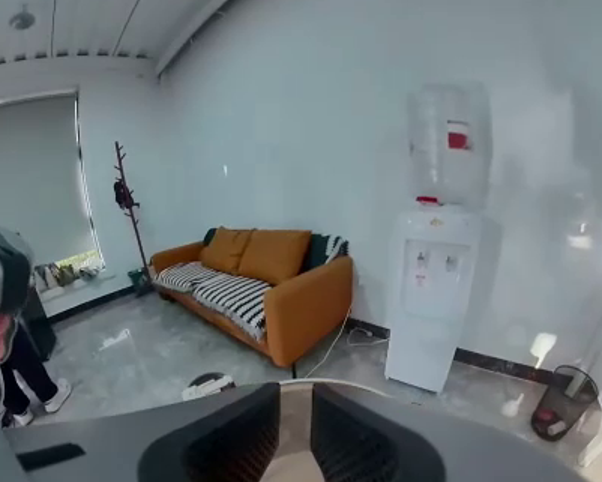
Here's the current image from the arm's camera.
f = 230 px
**Question:** Compare the surface at (347, 173) with the surface at (140, 305): which one is closer to the camera?
**Answer:** surface at (347, 173)

**Question:** Who's closer to the camera, the surface at (249, 71) or the surface at (467, 125)?
**Answer:** surface at (467, 125)

**Question:** Which of the surface at (212, 147) and the surface at (449, 203) is at the front, depth-wise?
**Answer:** surface at (449, 203)

